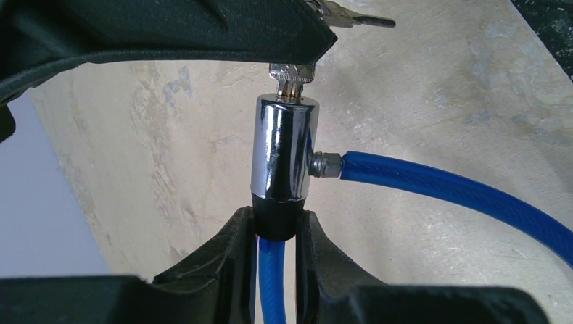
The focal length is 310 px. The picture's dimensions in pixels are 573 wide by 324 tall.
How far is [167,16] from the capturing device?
0.332ft

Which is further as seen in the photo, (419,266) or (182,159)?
(182,159)

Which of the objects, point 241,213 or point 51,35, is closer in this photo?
point 51,35

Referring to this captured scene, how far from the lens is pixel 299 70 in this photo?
0.120 metres

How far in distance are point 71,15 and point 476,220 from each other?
0.220m

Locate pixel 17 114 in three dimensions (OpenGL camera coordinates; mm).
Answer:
(-544, 97, -642)

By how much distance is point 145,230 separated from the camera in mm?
467

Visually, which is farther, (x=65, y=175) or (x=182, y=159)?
(x=65, y=175)

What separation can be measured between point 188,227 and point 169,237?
0.178ft

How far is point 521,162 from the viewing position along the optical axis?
16.7 cm

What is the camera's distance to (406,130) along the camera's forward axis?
202 millimetres

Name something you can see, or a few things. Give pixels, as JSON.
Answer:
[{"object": "blue cable", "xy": [447, 191]}]

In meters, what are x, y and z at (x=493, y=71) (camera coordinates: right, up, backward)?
(0.113, 0.050, -0.166)

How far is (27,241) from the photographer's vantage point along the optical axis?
55.5cm

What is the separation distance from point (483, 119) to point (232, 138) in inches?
8.34

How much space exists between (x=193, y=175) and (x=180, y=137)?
1.79 inches

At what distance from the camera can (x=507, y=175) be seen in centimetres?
17.2

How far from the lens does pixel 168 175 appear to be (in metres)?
0.392
